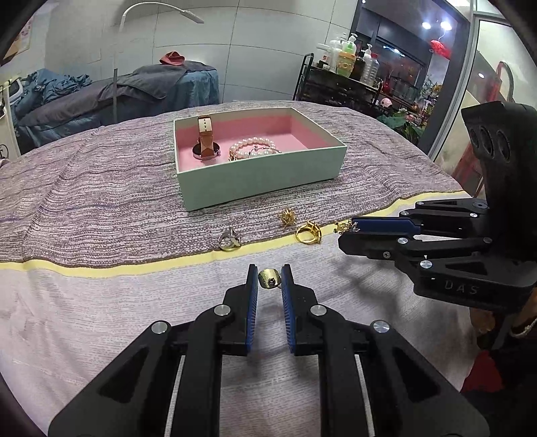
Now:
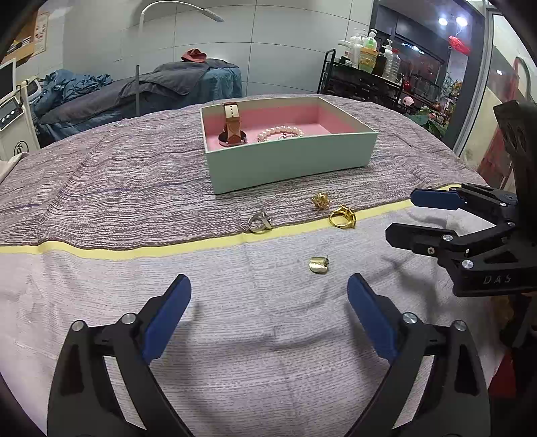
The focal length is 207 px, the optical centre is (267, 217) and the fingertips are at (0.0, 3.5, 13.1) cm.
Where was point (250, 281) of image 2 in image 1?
[221, 298]
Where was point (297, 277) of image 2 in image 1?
[264, 292]
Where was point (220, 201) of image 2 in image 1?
[192, 219]
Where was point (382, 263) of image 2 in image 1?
[346, 277]
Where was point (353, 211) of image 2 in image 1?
[319, 226]
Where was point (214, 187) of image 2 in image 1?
[186, 205]
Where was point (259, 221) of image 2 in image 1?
[229, 239]
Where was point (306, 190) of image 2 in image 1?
[275, 206]
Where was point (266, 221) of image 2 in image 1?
[235, 239]
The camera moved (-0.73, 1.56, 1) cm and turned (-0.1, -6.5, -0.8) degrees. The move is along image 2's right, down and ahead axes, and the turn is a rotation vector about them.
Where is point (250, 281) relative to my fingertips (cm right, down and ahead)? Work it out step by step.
Match in image 1: (221, 298)
Lens distortion: too large to triangulate
Depth ~ 13.8 cm
Right of the camera ~ -1.2 cm
Down from the camera ~ 4.5 cm
Offset = (right, down, depth) - fingertips = (-1.2, 4.5, 13.8) - (0.0, 3.5, 13.1) = (-1.2, 1.0, 0.7) cm
Between the fingers? maybe
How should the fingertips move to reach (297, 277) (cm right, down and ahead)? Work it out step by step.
Match in image 1: (264, 292)
Lens distortion: too large to triangulate
Depth ~ 14.0 cm
Right of the camera ~ 2.1 cm
Down from the camera ~ 4.2 cm
Offset = (right, down, depth) - fingertips = (2.1, 4.2, 14.0) - (0.0, 3.5, 13.1) = (2.1, 0.7, 0.9) cm
Between the fingers? maybe
